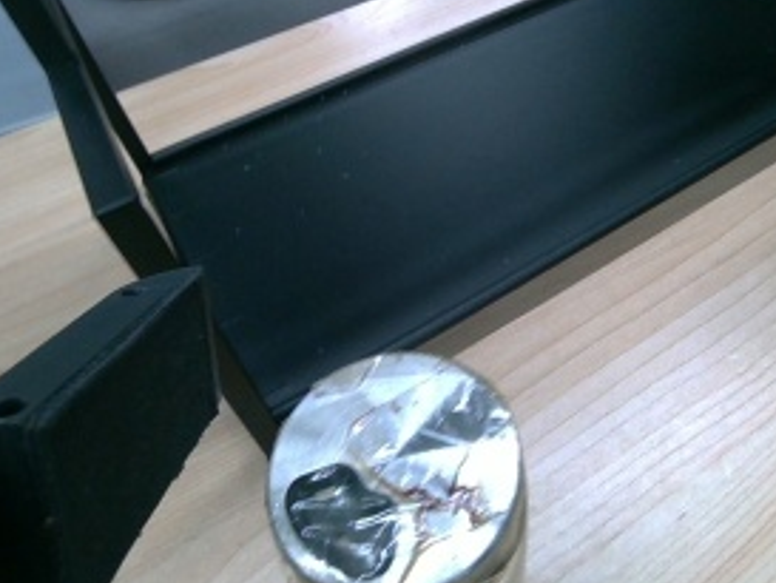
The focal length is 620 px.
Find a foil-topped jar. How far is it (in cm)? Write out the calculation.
Pixel: (399, 479)
Opposite edges: (271, 470), (521, 470)
Size in the image = 521 - 271 = 250 px
Real size ~ 5.3 cm
Depth = focal length * real size / size in the image = 620 * 5.3 / 250 = 13.1 cm
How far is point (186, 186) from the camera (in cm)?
33.9
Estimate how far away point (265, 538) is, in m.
0.226
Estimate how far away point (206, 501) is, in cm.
23.6
